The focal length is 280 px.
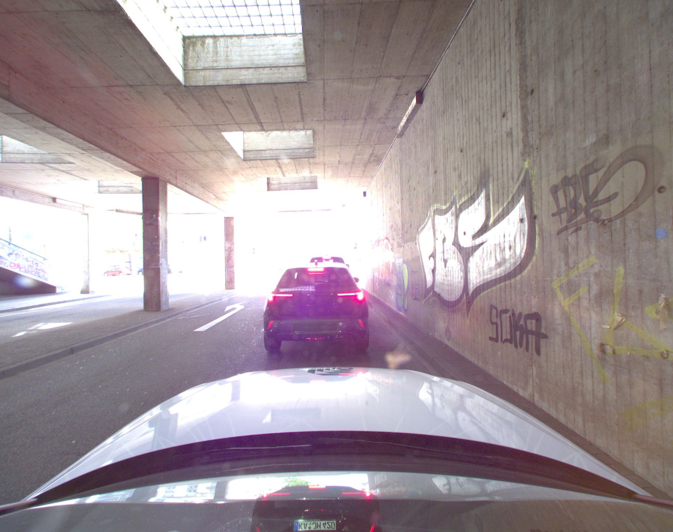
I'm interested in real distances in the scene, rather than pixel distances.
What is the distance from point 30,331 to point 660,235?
34.3ft

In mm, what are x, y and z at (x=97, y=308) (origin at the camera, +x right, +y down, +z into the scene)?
(-8800, 1528, 10011)

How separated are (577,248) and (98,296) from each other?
19.2m

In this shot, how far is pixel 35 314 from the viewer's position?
912cm

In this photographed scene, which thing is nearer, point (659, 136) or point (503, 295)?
point (659, 136)

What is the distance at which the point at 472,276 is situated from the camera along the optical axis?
3982mm

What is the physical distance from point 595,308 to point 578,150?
4.08 feet

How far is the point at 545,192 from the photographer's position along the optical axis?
8.65 ft

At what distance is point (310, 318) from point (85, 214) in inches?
693

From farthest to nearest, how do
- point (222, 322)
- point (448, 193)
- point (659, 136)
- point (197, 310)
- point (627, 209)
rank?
1. point (197, 310)
2. point (222, 322)
3. point (448, 193)
4. point (627, 209)
5. point (659, 136)

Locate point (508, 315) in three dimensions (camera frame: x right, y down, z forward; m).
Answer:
(1.91, 0.54, 3.20)

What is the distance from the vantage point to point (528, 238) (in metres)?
2.87

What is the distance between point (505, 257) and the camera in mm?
3265

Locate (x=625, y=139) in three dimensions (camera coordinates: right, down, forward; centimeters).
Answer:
(196, -85, 195)

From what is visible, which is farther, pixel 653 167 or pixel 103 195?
pixel 103 195

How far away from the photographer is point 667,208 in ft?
5.76

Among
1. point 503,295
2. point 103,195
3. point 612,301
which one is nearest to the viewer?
point 612,301

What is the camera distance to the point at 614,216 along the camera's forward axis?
205 cm

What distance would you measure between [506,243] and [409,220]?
11.9 ft

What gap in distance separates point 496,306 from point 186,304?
9.85 m

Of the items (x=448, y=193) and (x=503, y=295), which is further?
(x=448, y=193)

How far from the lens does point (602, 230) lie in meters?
2.15

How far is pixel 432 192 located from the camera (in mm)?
5335
